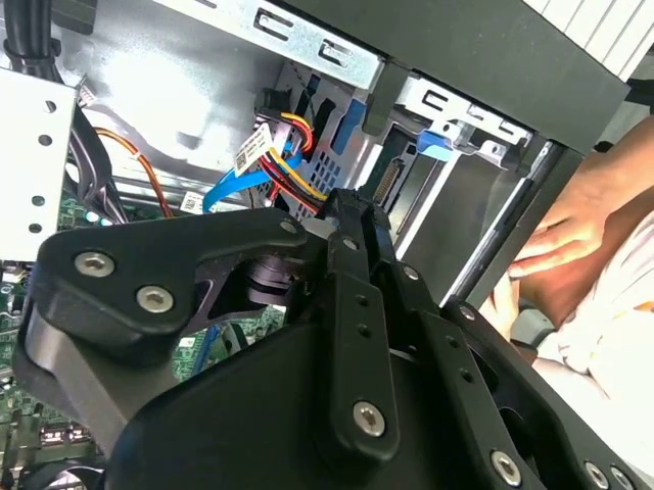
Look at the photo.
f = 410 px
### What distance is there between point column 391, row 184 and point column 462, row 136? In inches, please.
1.6

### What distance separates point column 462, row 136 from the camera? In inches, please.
7.5

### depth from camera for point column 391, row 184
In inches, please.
7.4

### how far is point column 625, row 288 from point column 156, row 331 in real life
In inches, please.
28.7

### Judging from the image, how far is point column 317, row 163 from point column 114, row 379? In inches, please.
7.0

